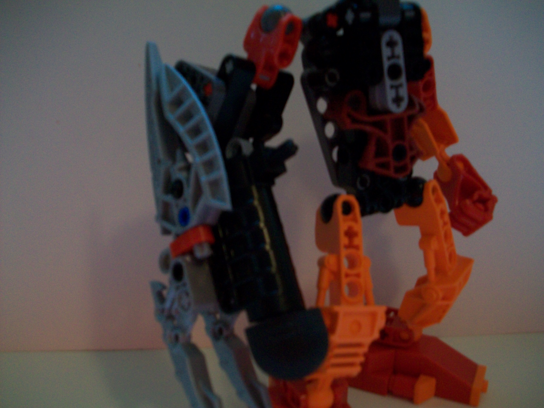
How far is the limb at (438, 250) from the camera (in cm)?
18.4
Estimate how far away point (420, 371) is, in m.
0.189
